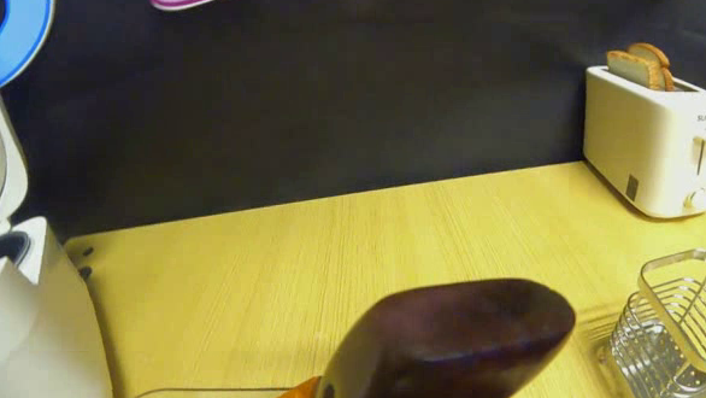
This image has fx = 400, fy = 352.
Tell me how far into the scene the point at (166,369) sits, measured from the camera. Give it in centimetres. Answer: 31.9 cm
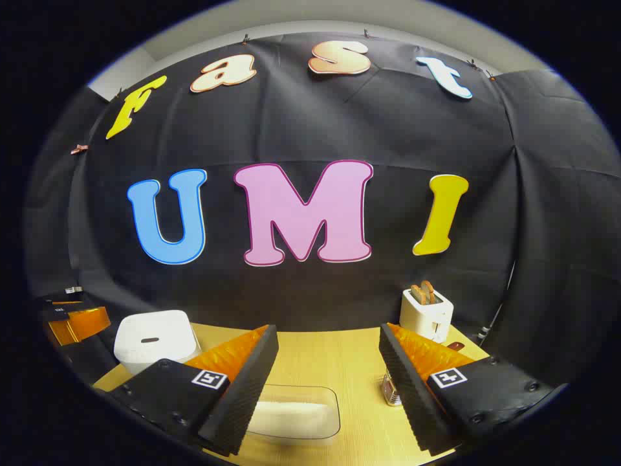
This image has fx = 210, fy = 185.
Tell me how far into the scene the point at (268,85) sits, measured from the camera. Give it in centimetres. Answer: 42.6 cm
